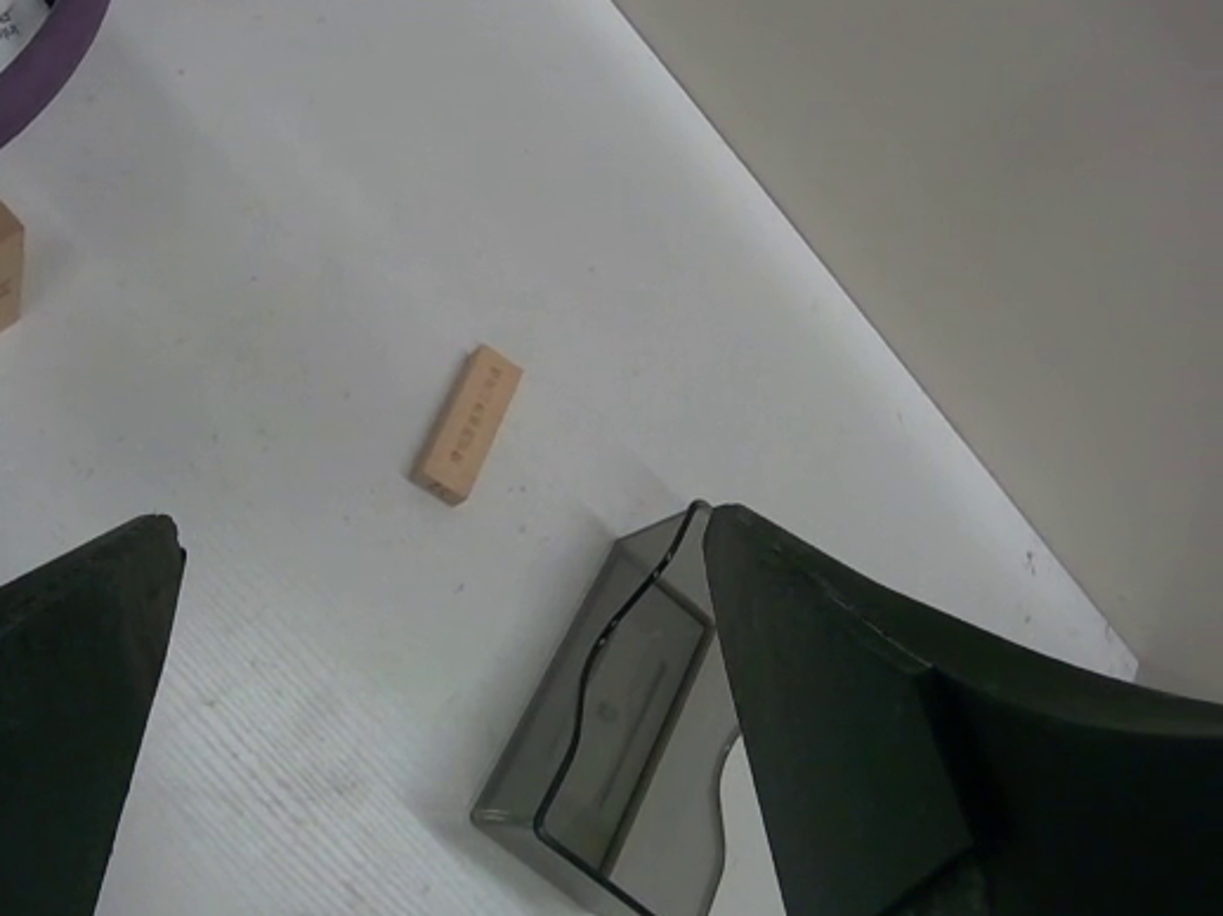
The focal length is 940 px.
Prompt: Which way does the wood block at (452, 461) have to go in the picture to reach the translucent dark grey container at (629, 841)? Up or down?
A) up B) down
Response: B

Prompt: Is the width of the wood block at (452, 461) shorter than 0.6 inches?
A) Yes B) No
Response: B

